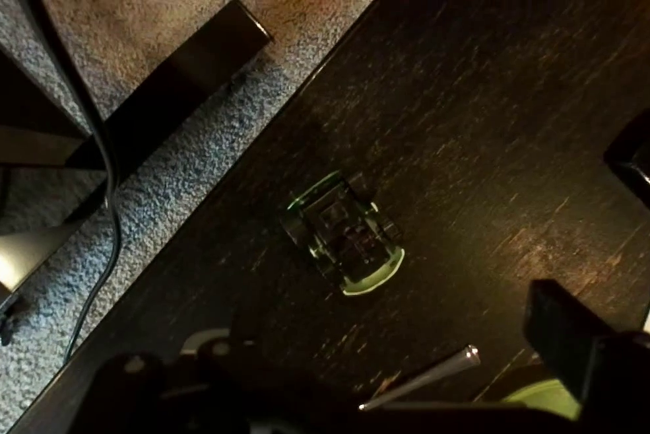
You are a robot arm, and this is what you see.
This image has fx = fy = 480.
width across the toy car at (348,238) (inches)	2.4
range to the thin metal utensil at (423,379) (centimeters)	38.8
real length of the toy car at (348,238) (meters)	0.090
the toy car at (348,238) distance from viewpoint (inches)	13.8
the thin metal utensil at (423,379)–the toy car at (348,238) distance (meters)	0.135
